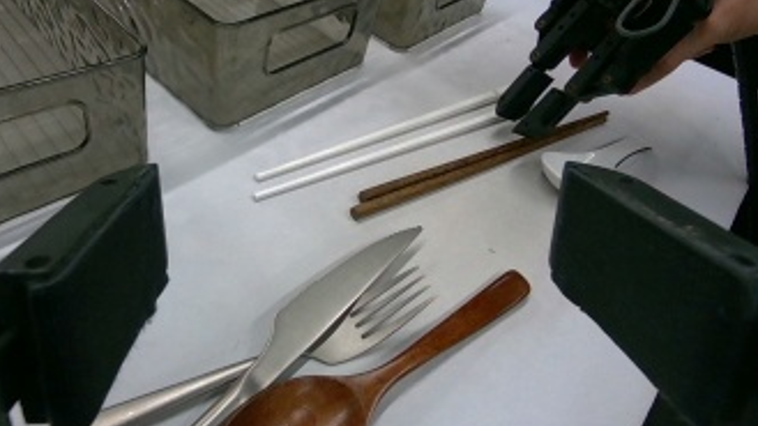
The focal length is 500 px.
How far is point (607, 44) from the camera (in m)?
0.297
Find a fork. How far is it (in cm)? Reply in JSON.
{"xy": [376, 318], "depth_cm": 23.8}
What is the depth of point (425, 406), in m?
0.215
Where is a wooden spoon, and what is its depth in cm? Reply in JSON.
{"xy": [307, 401], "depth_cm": 19.3}
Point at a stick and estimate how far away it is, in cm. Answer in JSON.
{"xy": [385, 194], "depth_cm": 29.7}
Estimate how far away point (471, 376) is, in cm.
22.9
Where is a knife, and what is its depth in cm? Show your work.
Position in the image: (314, 309)
Edge pixels: (286, 305), (316, 339)
Span in the image = sqrt((316 - 286)^2 + (339 - 305)^2) = 45 px
Physical span ≈ 2.0 cm
Distance from the camera = focal length * physical span / span in the image = 500 * 2.0 / 45 = 22.2 cm
